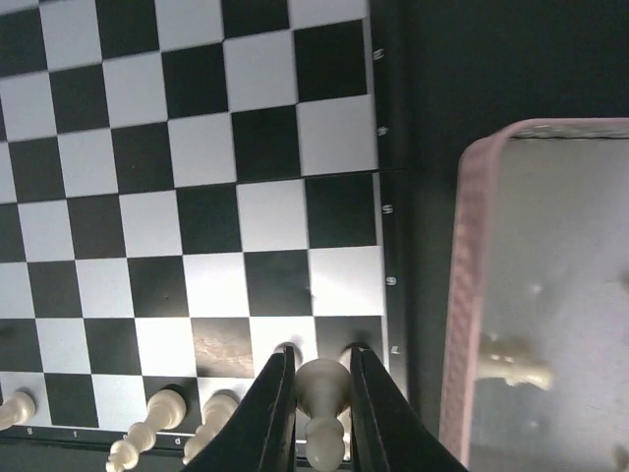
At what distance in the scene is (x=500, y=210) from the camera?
0.553 feet

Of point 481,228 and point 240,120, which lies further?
point 240,120

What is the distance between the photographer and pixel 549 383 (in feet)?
0.566

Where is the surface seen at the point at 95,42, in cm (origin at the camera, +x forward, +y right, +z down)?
(18.4, -10.4, -9.4)

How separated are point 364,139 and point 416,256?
0.057m

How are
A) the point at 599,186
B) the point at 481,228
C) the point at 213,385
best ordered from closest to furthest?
the point at 481,228 → the point at 599,186 → the point at 213,385

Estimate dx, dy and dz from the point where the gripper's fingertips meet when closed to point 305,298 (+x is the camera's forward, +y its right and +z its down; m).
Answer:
(0.083, -0.005, -0.005)

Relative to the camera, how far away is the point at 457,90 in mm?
169

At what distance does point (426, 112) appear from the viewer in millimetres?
172

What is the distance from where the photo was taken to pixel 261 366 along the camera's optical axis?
7.35 inches

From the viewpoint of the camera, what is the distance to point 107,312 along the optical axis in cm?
20.0

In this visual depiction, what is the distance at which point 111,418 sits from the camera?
0.208 metres

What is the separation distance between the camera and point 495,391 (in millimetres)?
179

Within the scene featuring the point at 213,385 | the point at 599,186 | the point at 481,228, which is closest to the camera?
the point at 481,228

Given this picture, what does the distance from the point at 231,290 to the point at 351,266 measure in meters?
0.059

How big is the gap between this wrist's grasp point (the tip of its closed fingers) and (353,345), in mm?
84

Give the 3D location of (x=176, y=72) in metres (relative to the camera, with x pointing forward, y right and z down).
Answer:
(0.177, -0.062, -0.077)

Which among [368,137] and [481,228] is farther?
[368,137]

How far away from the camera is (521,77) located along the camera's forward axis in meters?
0.163

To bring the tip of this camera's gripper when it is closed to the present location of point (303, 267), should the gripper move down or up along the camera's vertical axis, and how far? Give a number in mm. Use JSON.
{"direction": "up", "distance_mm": 19}

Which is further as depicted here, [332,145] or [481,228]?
[332,145]

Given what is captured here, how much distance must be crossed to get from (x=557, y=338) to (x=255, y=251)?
143 millimetres

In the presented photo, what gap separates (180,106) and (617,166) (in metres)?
0.192

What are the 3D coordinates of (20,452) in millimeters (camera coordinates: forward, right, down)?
(228, -174, 129)

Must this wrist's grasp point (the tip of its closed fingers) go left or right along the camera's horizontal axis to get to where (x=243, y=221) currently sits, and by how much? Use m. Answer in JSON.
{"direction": "left", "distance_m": 0.034}

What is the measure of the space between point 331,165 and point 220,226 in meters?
0.060

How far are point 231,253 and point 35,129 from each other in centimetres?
12.3
